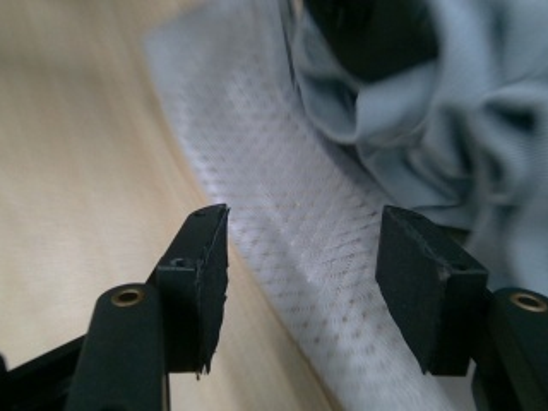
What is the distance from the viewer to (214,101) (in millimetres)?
187

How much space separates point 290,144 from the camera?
6.90 inches

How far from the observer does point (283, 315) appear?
13.9 cm

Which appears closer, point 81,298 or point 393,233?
point 393,233

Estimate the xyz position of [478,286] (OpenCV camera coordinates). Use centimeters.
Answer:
(3.6, 1.4, 6.7)

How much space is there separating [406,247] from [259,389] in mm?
78

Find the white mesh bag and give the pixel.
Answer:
[307,240]

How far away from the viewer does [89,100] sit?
0.613 feet

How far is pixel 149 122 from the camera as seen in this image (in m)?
0.18

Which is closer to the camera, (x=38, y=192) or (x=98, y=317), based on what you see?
(x=98, y=317)

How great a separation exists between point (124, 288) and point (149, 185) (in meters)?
0.10

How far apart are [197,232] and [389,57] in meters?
0.09

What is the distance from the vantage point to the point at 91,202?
0.16m

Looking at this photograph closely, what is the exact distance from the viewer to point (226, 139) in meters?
0.18

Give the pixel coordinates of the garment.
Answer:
(488, 120)

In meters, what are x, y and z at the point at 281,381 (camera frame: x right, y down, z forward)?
(0.003, 0.061, 0.129)

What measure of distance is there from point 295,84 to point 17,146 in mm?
135

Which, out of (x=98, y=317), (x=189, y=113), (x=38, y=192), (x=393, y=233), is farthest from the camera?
(x=189, y=113)

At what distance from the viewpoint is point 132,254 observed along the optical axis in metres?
0.15
